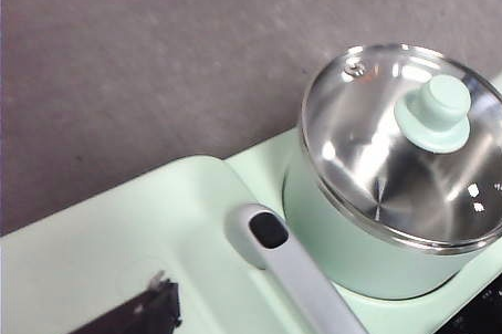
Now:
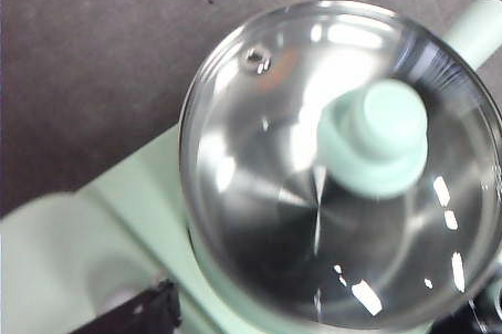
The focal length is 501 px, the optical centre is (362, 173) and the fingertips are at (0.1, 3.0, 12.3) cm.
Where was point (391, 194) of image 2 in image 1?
[443, 151]
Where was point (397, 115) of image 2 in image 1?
[451, 94]
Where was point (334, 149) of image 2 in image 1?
[406, 119]
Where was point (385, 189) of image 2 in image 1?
[439, 147]
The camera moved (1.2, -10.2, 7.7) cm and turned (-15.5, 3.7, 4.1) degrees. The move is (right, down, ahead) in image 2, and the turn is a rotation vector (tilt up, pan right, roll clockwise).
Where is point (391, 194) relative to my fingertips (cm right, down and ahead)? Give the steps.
Same point in image 1: (443, 151)
Lens distortion: small
Corrected for the turn = (443, 151) rotated by (15.5, -3.7, -4.1) degrees = (406, 6)
Parallax in y = 6 - 194 = -188 px
Pixels from centre = 6 - 173 = -167 px
Depth = (focal length * move down - pixels from centre * move ahead) / parallax = (501 * (-10.2) - (-167) * 7.7) / (-188) = (-5110.2 - (-1285.9)) / (-188) = -3824.3 / (-188) = 20.3 cm
Right of the camera = (x - centre x) * depth / focal length = (391 - 362) * 20.3 / 501 = 1.2 cm
Down from the camera = (y - centre y) * depth / focal length = (194 - 173) * 20.3 / 501 = 0.9 cm
From the fingertips = (right, down, depth) - fingertips = (1.2, 0.9, 20.3) - (0.1, 3.0, 12.3) = (1.1, -2.1, 8.0) cm
Would the fingertips close on that exact spot? no
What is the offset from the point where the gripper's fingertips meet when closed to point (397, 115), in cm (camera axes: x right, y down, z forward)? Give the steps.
Same point in image 1: (451, 94)
Lens distortion: small
Corrected for the turn = (451, 94) rotated by (15.5, -3.7, -4.1) degrees = (413, -59)
Parallax in y = -59 - 115 = -174 px
Pixels from centre = -59 - 173 = -232 px
Depth = (focal length * move down - pixels from centre * move ahead) / parallax = (501 * (-10.2) - (-232) * 7.7) / (-174) = (-5110.2 - (-1786.4)) / (-174) = -3323.8 / (-174) = 19.1 cm
Right of the camera = (x - centre x) * depth / focal length = (397 - 362) * 19.1 / 501 = 1.3 cm
Down from the camera = (y - centre y) * depth / focal length = (115 - 173) * 19.1 / 501 = -2.2 cm
From the fingertips = (right, down, depth) - fingertips = (1.3, -2.2, 19.1) - (0.1, 3.0, 12.3) = (1.2, -5.2, 6.8) cm
Would the fingertips close on that exact spot? no
